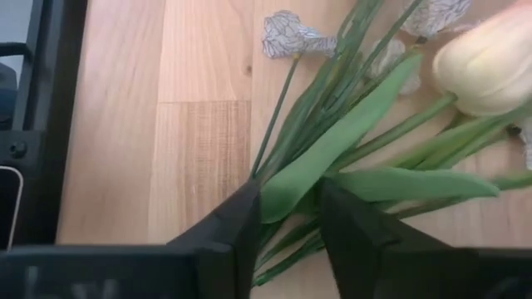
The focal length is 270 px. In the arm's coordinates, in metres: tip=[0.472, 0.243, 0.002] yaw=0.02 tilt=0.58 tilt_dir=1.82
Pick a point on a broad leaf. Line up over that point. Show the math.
Broad leaf: at (287, 195)
Going straight down, the gripper lands at: (291, 193)
Error right in the picture ~ -0.001 m
Error up in the picture ~ -0.001 m
Picture right, in the arm's axes = (cos(yaw), sin(yaw)) = (cos(0.02), sin(0.02)) = (1.000, 0.020)
Picture up, in the arm's axes = (-sin(yaw), cos(yaw)) = (-0.020, 1.000)
Move = error right * picture right + error up * picture up = -0.001 * (1.000, 0.020) + (-0.001) * (-0.020, 1.000) = (-0.001, -0.001) m
Target = tip + move = (0.472, 0.243) + (-0.001, -0.001) = (0.471, 0.242) m
Distance to move = sqrt((-0.001)**2 + (-0.001)**2) = 0.001 m
Lined up before moving (within 0.02 m)? 0.001 < 0.02, so yes
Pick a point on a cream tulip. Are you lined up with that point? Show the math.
Cream tulip: at (486, 58)
Going straight down, the gripper lands at: (291, 193)
Error right in the picture ~ 0.064 m
Error up in the picture ~ 0.041 m
Picture right, in the arm's axes = (cos(yaw), sin(yaw)) = (cos(0.02), sin(0.02)) = (1.000, 0.020)
Picture up, in the arm's axes = (-sin(yaw), cos(yaw)) = (-0.020, 1.000)
Move = error right * picture right + error up * picture up = 0.064 * (1.000, 0.020) + 0.041 * (-0.020, 1.000) = (0.063, 0.042) m
Target = tip + move = (0.472, 0.243) + (0.063, 0.042) = (0.535, 0.285) m
Distance to move = sqrt(0.063**2 + 0.042**2) = 0.076 m
Lined up (within 0.02 m)? 0.076 >= 0.02, so no
